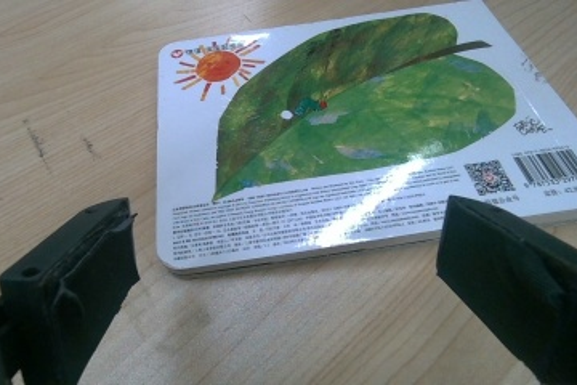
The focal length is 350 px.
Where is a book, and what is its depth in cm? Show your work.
Location: (338, 121)
Endpoints: (158, 161), (564, 104)
Span in the image = √((564 - 158)² + (161 - 104)²) = 410 px
Actual span ≈ 18.0 cm
Distance from the camera = focal length × actual span / span in the image = 350 × 18.0 / 410 = 15.4 cm
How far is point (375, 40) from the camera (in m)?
0.180
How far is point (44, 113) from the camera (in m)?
0.183
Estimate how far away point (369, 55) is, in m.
0.175
